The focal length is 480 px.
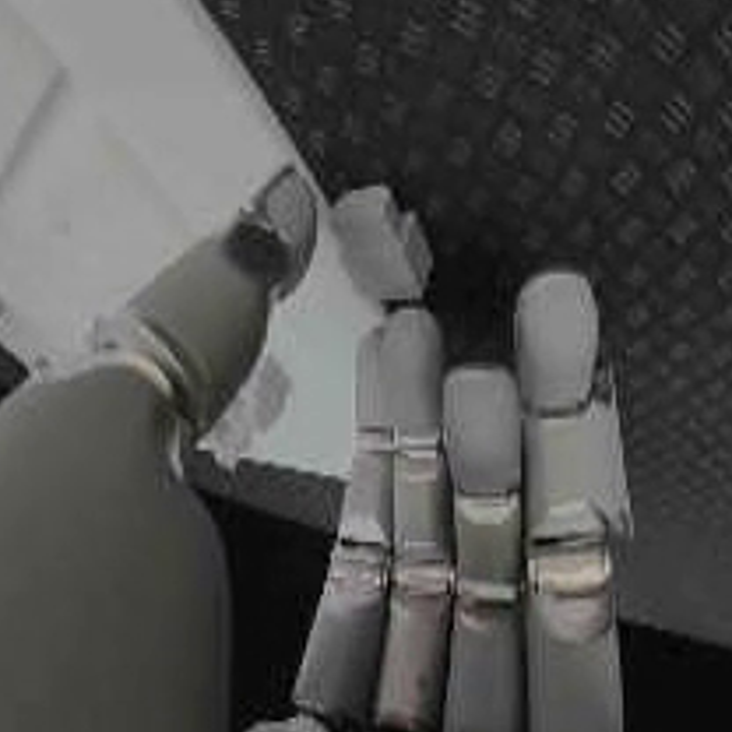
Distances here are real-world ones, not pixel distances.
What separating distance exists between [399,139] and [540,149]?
3.4 cm

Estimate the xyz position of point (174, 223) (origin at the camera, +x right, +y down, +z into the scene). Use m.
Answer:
(-0.064, -0.041, 0.152)

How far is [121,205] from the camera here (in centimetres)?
15.0

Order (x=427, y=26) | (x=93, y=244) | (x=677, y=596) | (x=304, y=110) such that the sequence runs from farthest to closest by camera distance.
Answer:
1. (x=677, y=596)
2. (x=93, y=244)
3. (x=304, y=110)
4. (x=427, y=26)

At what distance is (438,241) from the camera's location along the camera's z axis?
135mm

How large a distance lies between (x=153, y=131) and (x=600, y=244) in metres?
0.13

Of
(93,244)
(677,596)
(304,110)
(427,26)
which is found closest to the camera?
(427,26)

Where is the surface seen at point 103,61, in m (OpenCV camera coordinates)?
(-0.071, -0.074, 0.114)

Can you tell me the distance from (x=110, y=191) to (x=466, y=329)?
127mm

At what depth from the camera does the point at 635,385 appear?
14.3 cm

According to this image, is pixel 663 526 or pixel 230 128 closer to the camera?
pixel 230 128

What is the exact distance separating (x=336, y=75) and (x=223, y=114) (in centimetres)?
3.4

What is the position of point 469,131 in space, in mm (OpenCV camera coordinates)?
(25, -44, 108)

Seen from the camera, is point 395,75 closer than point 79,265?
Yes

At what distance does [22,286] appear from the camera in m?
0.24

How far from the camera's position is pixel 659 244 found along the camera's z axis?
0.349 feet

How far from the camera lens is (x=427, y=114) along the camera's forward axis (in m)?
0.11

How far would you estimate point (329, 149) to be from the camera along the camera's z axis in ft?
0.41

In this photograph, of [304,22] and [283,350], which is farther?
[283,350]

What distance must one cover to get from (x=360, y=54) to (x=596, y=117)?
0.05 meters

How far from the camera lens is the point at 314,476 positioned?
1.120 feet

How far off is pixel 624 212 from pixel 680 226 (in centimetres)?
1.4

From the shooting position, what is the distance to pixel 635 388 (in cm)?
14.3
